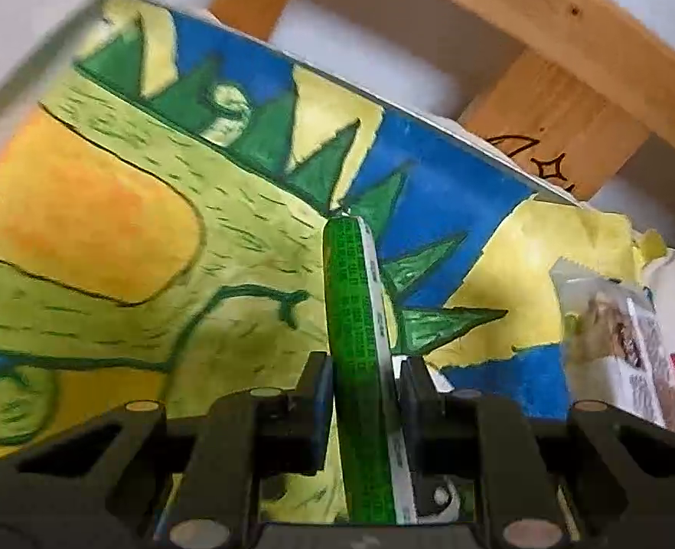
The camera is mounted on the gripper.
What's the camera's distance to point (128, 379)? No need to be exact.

Around 22 cm.

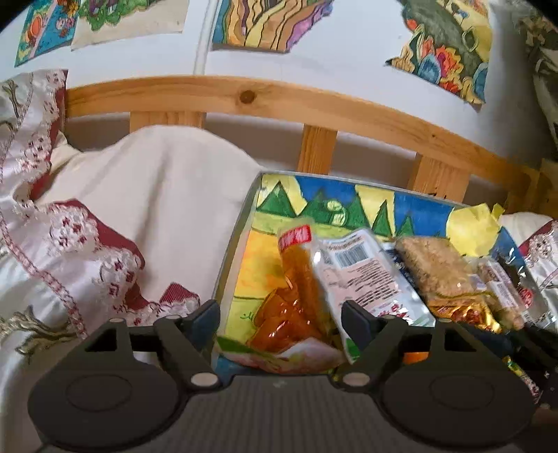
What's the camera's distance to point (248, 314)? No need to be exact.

Around 20 cm.

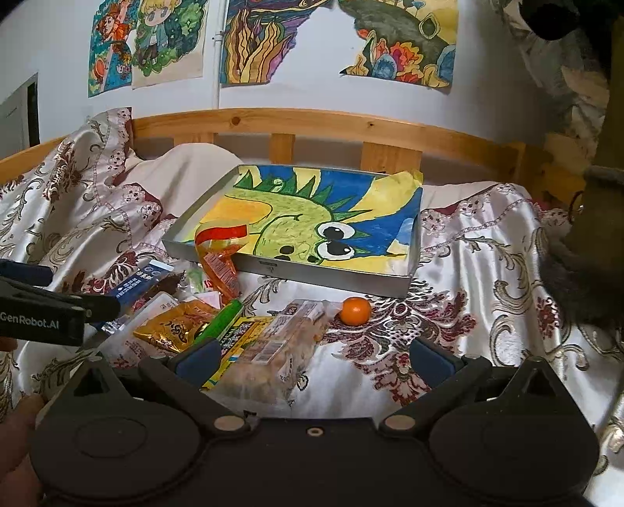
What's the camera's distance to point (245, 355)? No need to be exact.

Around 20 cm.

